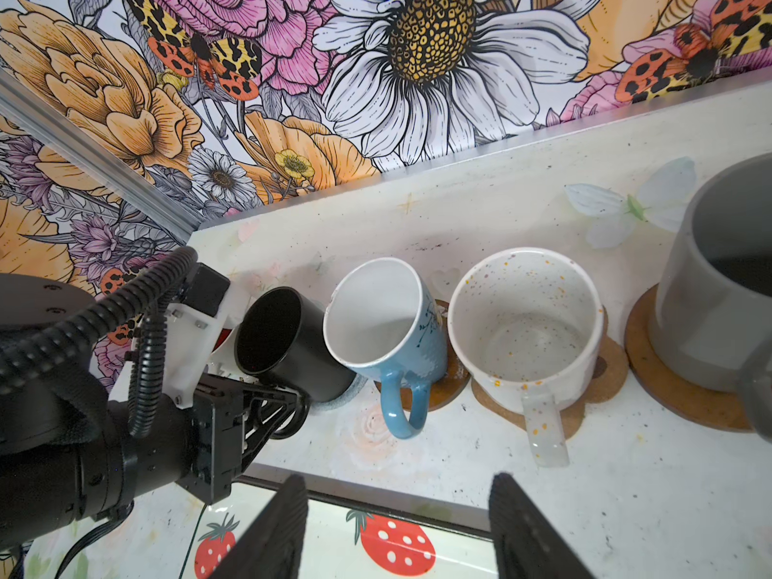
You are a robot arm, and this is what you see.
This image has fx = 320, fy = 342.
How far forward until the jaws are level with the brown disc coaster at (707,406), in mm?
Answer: Roughly 100 millimeters.
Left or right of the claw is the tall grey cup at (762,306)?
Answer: For the tall grey cup at (762,306), it's right.
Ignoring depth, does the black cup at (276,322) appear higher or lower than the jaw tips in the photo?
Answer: In the photo, the black cup at (276,322) appears higher than the jaw tips.
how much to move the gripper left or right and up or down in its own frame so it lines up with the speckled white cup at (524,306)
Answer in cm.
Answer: The sideways and vertical offset from the gripper's axis to the speckled white cup at (524,306) is 10.8 centimeters right and 3.3 centimeters down.
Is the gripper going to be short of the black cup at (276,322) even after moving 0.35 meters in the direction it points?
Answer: no
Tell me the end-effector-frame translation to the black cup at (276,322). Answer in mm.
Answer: The hand-frame displacement from the fingertips to the black cup at (276,322) is 120 millimeters left, 76 millimeters down and 230 millimeters forward.
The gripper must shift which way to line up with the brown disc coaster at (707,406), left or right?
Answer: Looks like right.
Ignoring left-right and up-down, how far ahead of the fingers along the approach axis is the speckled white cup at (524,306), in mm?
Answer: 176 millimeters or so.
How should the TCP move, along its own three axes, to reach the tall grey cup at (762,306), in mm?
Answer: Using the gripper's own axes, the move from the fingertips to the tall grey cup at (762,306) is 152 millimeters right, 27 millimeters up and 56 millimeters forward.
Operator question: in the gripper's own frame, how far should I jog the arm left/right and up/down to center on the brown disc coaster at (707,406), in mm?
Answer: Aligning the claw with the brown disc coaster at (707,406) in the tool frame takes 208 millimeters right and 65 millimeters down.
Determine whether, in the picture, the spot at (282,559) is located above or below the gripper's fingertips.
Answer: In the picture, the spot at (282,559) is below the gripper's fingertips.
